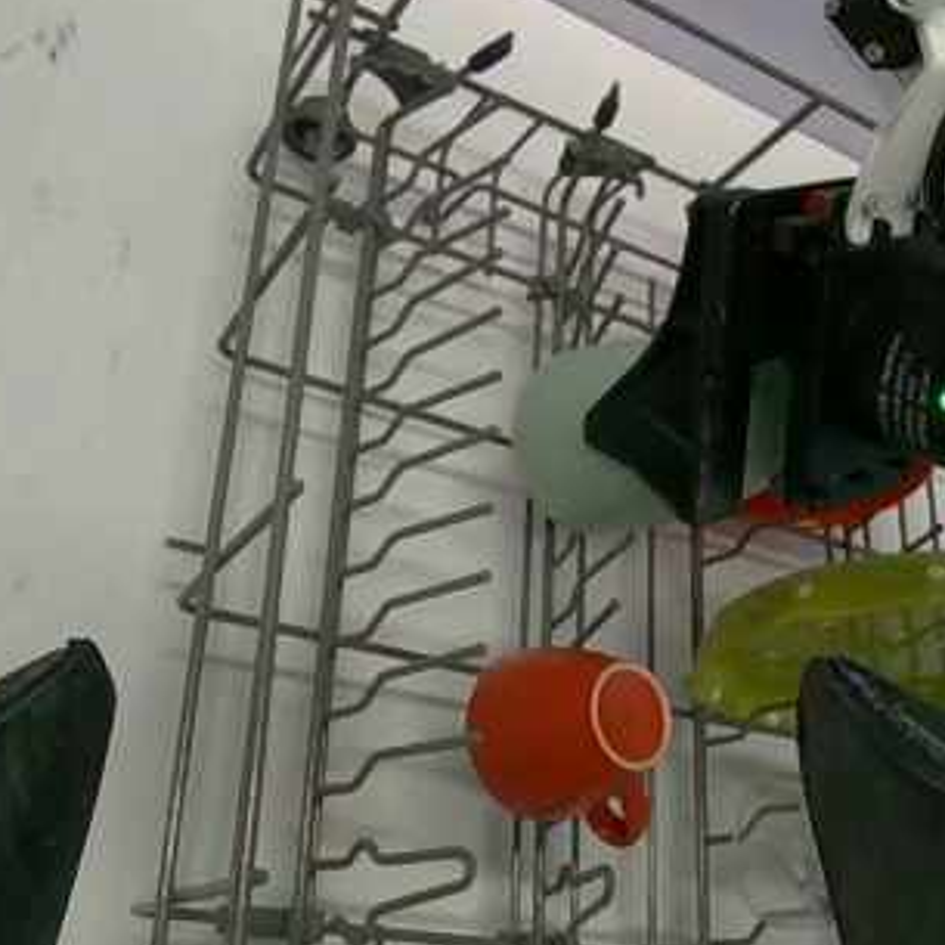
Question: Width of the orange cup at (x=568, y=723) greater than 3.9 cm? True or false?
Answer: True.

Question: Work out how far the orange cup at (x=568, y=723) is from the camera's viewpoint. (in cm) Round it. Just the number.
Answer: 42

